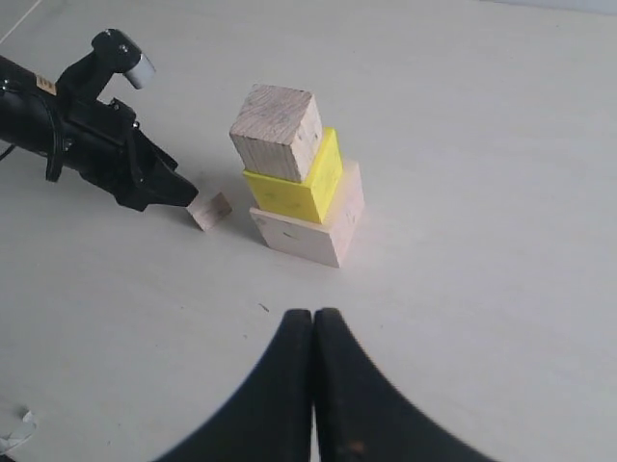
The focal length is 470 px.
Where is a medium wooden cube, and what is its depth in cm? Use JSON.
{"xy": [324, 243], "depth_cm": 43.3}
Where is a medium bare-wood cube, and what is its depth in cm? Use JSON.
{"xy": [277, 132], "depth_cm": 33.0}
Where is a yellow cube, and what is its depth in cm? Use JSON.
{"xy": [305, 201], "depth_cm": 38.5}
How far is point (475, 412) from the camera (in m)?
0.390
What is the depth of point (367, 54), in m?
0.620
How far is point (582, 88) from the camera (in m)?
0.528
